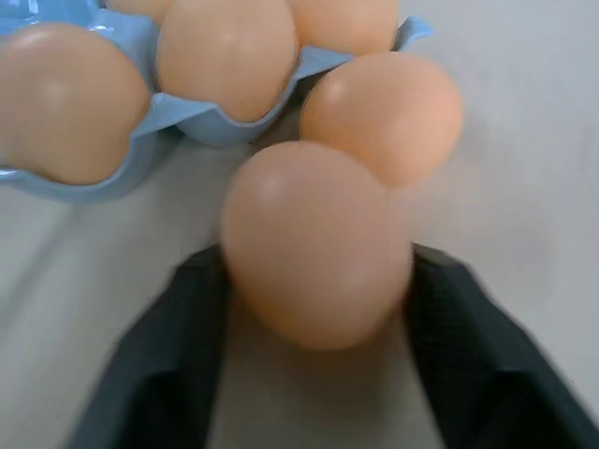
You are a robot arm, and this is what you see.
The loose egg seen at (x=314, y=243) sits seven centimetres from the camera.
Pixel (x=108, y=81) sits nine centimetres from the camera.
Pixel (x=48, y=74) sits eight centimetres from the camera.
Pixel (x=351, y=246) sits seven centimetres from the camera.
Pixel (x=257, y=277) sits seven centimetres from the camera.
Pixel (x=75, y=139) sits nine centimetres from the camera.
